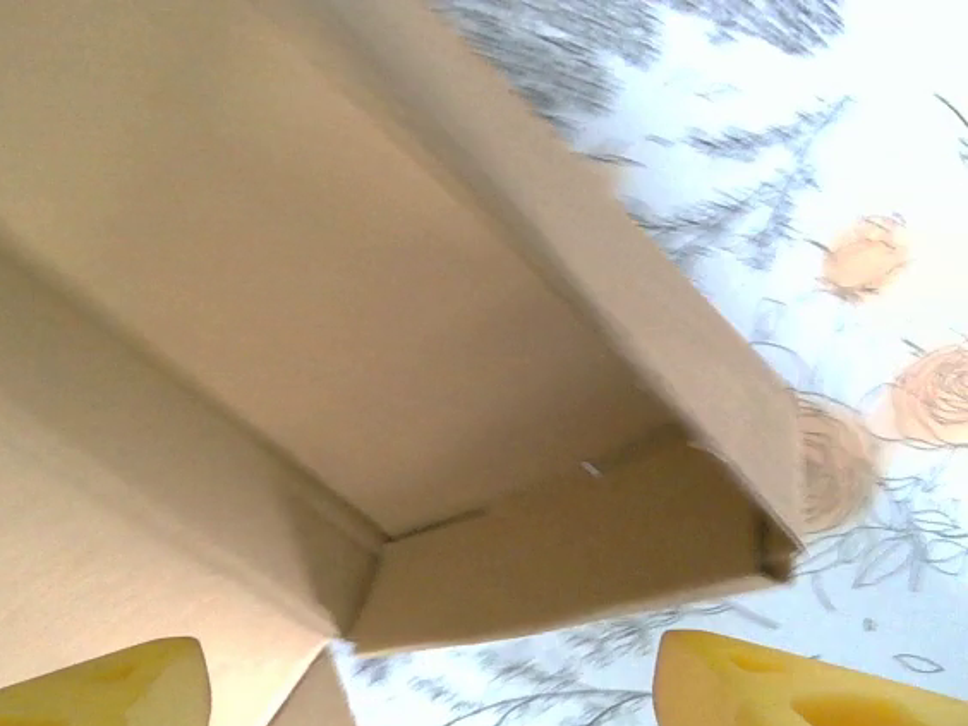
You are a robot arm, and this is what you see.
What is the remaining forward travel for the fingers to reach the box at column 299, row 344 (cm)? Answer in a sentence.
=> It's 9.9 centimetres.
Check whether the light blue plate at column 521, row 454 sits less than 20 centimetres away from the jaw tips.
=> The camera can't see the light blue plate from here.
